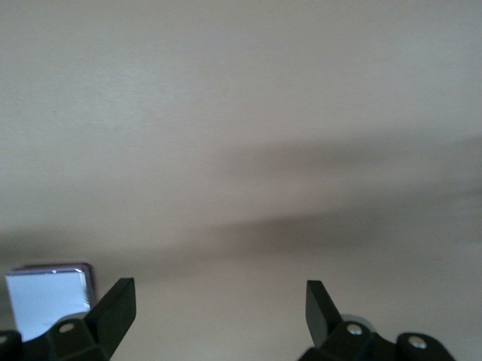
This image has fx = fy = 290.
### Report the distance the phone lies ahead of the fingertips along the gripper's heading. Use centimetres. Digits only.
12.0

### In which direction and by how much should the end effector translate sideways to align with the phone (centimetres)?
left by 18.4

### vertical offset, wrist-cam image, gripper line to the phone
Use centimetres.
down by 6.6

